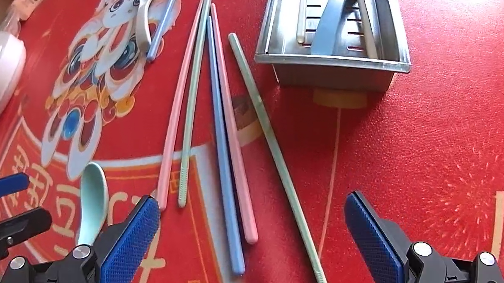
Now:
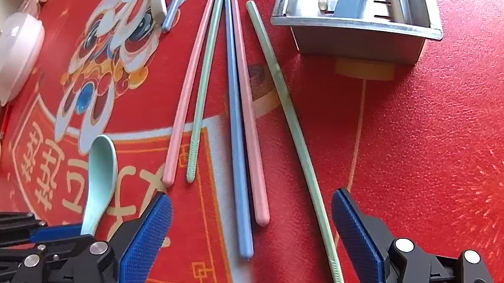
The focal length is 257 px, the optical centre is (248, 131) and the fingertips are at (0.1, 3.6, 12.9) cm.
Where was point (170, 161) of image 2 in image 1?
[161, 188]
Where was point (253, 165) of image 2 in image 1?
[240, 188]
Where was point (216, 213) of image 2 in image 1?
[207, 235]
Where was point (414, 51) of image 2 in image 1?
[384, 82]
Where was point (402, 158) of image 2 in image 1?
[375, 178]
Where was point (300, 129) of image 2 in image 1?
[282, 156]
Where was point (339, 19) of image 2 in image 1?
[316, 56]
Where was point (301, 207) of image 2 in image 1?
[286, 225]
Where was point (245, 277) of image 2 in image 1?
out of view
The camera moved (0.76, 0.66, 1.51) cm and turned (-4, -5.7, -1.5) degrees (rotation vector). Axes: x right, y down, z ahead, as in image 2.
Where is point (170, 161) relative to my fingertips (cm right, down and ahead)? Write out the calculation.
Match in image 1: (161, 188)
Lens distortion: too large to triangulate
Estimated depth ~ 17.4 cm
Right of the camera ~ -5.5 cm
Down from the camera ~ 2.1 cm
From the fingertips = (right, down, depth) - fingertips = (-5.5, 2.1, 17.4) - (0.1, 3.6, 12.9) = (-5.6, -1.5, 4.5) cm
Would closing now pinch that exact spot? no
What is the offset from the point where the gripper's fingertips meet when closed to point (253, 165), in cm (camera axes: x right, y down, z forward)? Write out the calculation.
Match in image 1: (240, 188)
Lens distortion: small
Corrected for the turn = (240, 188) rotated by (4, 5.7, 1.5) degrees = (264, 170)
Shift in x = 264 - 253 = 11 px
Pixels from centre = 264 - 248 = 16 px
Depth = (focal length * move right - pixels from centre * move ahead) / shift = (257 * 0.76 - 16 * 1.51) / 11 = (195.32 - 24.16) / 11 = 171.16 / 11 = 15.6 cm
Right of the camera = (x - centre x) * depth / focal length = (253 - 248) * 15.6 / 257 = 0.3 cm
Down from the camera = (y - centre y) * depth / focal length = (165 - 131) * 15.6 / 257 = 2.1 cm
From the fingertips = (right, down, depth) - fingertips = (0.3, 2.1, 15.6) - (0.1, 3.6, 12.9) = (0.2, -1.5, 2.7) cm
Would closing now pinch that exact spot? no
